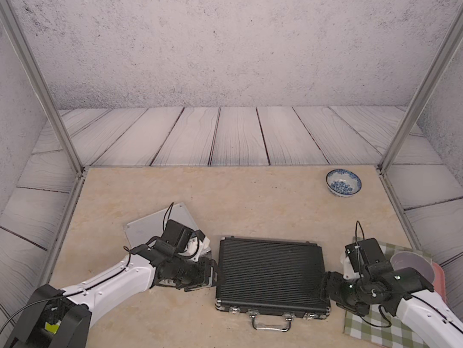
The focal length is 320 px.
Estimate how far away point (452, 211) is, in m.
0.922
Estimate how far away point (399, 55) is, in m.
0.943
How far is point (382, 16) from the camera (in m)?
0.863
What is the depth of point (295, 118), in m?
1.113
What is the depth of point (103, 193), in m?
1.168
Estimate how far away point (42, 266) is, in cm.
102.6
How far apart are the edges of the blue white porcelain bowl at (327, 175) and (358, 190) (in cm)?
12.0
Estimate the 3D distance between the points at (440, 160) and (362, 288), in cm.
57.1
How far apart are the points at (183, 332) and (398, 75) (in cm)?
97.6
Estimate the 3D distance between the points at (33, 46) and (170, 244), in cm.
70.5
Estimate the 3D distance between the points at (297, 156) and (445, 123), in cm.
46.5
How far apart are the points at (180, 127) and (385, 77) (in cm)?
67.2
